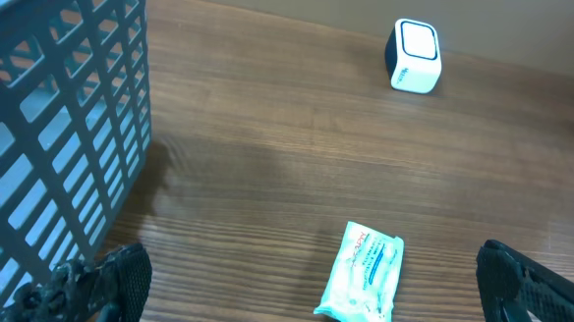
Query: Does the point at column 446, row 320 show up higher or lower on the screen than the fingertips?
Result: lower
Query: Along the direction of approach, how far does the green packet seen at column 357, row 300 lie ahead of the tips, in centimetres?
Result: approximately 13.9 centimetres
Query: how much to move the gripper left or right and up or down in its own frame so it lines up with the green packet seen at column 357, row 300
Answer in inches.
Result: right 1.6 inches, down 7.8 inches
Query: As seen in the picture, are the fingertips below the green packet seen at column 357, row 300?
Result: no
